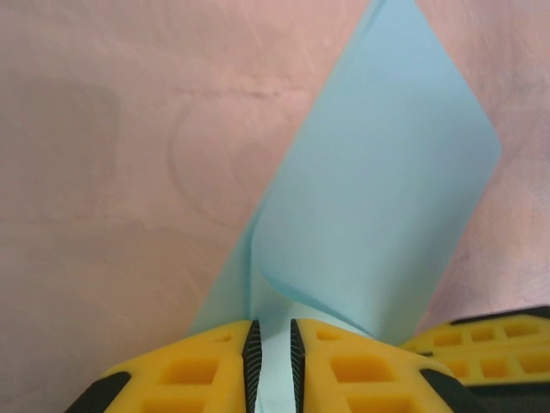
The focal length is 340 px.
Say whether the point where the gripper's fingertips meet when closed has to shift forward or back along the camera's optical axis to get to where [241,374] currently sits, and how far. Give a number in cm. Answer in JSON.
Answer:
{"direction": "back", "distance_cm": 2.8}

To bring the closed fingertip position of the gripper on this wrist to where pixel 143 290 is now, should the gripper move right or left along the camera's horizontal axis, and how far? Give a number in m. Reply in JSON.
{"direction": "left", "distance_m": 0.029}

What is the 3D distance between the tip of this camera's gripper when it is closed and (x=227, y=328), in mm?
17

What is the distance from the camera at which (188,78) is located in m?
0.07

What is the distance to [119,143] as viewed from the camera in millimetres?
67

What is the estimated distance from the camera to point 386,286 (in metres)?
0.12

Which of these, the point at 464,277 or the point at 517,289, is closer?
the point at 464,277

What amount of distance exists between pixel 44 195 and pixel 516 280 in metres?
0.23

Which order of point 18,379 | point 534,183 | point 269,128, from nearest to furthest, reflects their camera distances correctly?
1. point 18,379
2. point 269,128
3. point 534,183

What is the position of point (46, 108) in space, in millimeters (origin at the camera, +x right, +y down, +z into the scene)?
(-40, -18, 60)

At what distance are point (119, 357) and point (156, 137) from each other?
0.05 metres

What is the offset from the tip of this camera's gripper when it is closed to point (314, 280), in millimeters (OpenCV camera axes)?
(13, -13, 11)

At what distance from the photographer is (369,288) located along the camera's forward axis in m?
0.12

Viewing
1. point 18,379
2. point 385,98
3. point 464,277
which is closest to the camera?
point 18,379

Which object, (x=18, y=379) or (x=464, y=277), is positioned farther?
(x=464, y=277)

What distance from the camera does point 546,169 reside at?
190mm

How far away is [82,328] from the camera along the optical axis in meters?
0.07

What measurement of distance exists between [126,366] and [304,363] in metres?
0.04

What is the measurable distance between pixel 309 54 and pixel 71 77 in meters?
0.06

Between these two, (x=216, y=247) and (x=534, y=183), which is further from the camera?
(x=534, y=183)

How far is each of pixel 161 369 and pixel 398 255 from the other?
0.09 m

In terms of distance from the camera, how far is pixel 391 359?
6.6 centimetres

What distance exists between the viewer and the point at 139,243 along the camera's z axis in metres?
0.07

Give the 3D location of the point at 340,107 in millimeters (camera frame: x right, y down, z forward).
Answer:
(21, -29, 98)

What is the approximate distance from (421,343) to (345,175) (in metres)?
0.08

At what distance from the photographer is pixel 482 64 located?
0.14 meters

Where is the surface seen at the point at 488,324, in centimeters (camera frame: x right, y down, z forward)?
(8.5, 4.6, 13.0)
